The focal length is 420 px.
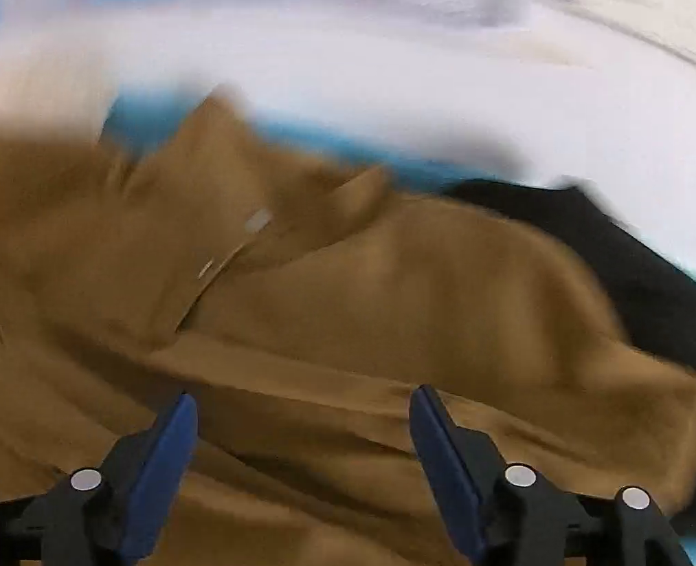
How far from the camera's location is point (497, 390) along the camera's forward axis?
0.728 feet

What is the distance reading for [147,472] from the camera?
0.074 meters

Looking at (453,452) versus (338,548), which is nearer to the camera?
(453,452)

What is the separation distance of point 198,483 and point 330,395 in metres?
0.080

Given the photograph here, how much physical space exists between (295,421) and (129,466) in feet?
0.451

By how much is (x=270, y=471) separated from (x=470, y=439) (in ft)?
0.457

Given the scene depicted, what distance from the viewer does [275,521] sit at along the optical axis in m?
0.173

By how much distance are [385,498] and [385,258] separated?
0.145 metres

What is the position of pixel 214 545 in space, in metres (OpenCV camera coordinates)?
(-0.059, 0.121, 0.162)

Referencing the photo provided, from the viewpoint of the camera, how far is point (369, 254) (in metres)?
0.270

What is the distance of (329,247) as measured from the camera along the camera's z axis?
277 mm

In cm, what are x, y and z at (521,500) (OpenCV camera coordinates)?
(3.3, 3.9, 6.6)

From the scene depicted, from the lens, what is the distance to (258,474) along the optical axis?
0.191 meters

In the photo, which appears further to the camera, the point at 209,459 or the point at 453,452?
the point at 209,459

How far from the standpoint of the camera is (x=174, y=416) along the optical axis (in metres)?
0.093

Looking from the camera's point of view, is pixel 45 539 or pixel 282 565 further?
pixel 282 565

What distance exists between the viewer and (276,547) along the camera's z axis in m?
0.164

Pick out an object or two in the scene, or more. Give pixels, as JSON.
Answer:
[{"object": "shirt", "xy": [369, 285]}, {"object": "black garment", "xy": [637, 264]}]
